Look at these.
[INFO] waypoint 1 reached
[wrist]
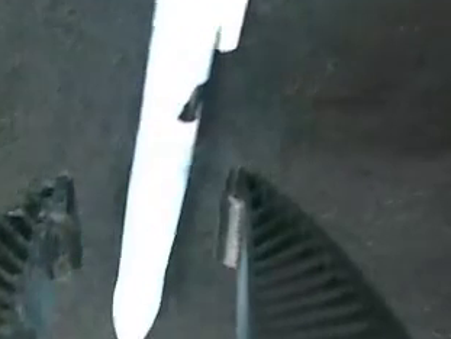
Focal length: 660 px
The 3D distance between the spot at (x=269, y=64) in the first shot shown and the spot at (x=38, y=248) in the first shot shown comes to 2.2 inches.
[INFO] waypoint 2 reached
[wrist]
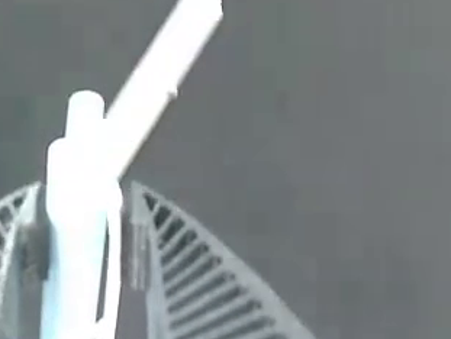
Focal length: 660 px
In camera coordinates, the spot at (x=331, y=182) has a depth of 15.6 inches.
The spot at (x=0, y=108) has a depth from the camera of 13.2 inches.
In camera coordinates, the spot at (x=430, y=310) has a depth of 15.5 inches.
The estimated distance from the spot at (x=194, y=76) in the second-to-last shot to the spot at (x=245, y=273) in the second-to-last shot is 1.6 inches.
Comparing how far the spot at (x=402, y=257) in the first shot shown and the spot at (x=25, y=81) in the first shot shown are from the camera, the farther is the spot at (x=402, y=257) in the first shot shown.
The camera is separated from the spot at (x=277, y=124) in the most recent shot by 15.5 inches.
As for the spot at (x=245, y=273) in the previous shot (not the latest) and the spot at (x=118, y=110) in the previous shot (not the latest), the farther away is the spot at (x=118, y=110) in the previous shot (not the latest).
